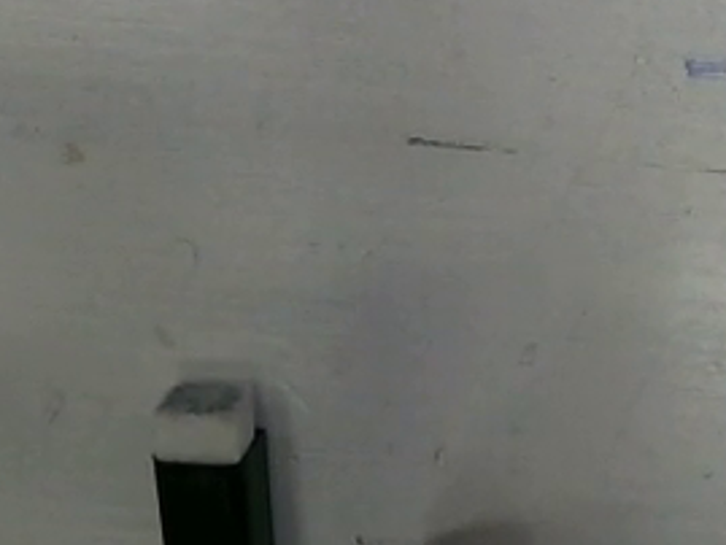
- How far back from the lens is pixel (x=219, y=341) in cm?
- approximately 14.7 centimeters
- Pixel (x=665, y=284) is how far from the camera in cm?
- approximately 13.5 centimeters
- How far into the scene is pixel (x=149, y=41), counting from the camera in cm?
- approximately 13.7 centimeters
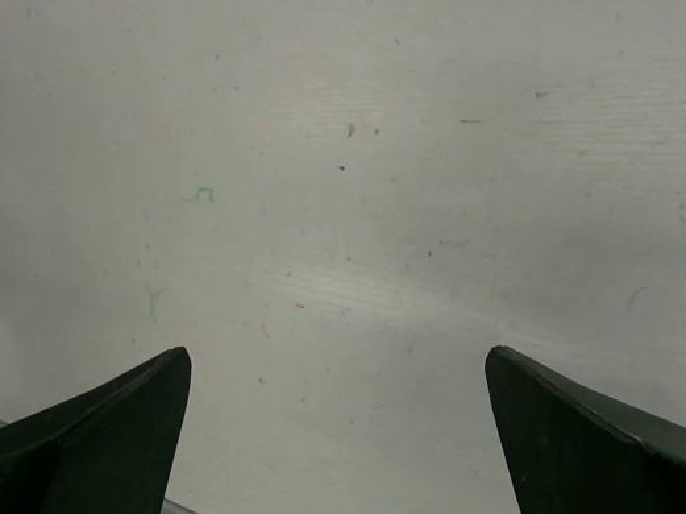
- How far back from the lens is pixel (x=348, y=128) in cm?
- approximately 27.4 centimeters
- Pixel (x=50, y=103) is how far from the camera in cm?
- approximately 38.6 centimeters
- How far into the scene is pixel (x=66, y=50), counting from the camera in cm?
- approximately 37.1 centimeters
